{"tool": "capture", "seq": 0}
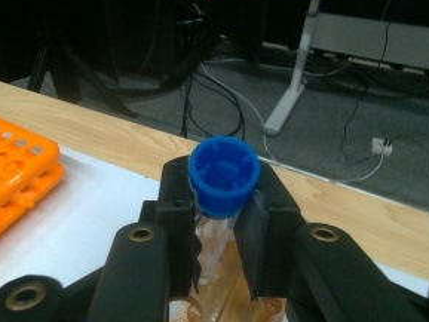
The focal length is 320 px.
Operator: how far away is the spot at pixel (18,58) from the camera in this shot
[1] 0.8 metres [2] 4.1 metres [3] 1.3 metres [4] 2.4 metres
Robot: 3
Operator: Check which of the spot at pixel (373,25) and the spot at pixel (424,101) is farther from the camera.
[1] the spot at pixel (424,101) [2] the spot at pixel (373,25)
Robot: 1
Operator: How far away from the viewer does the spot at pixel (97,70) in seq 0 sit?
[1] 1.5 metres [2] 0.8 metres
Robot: 1
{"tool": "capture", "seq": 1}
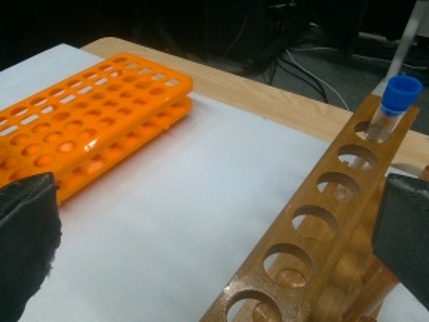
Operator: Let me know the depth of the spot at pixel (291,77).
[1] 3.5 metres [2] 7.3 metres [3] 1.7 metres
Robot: 3
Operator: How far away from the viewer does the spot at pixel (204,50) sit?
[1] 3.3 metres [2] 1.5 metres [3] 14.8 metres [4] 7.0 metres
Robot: 2
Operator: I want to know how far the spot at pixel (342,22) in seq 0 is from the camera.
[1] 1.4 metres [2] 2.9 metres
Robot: 1
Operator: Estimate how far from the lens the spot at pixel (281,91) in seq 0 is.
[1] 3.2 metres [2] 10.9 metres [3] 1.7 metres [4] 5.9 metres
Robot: 3
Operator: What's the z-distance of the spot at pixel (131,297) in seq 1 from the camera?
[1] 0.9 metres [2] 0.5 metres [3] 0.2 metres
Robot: 3
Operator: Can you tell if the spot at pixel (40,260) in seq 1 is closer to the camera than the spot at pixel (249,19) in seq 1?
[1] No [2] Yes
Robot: 2
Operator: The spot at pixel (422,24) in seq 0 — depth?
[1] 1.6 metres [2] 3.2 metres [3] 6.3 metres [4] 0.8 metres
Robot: 1
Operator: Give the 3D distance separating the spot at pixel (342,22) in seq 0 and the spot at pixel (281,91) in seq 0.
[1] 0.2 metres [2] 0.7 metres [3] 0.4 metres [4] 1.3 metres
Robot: 3
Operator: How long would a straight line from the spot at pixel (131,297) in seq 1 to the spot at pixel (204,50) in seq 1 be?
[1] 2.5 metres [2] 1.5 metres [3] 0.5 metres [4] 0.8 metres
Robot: 2
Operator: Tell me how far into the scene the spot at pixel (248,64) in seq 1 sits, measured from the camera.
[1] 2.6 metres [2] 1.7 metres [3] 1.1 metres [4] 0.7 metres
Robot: 2
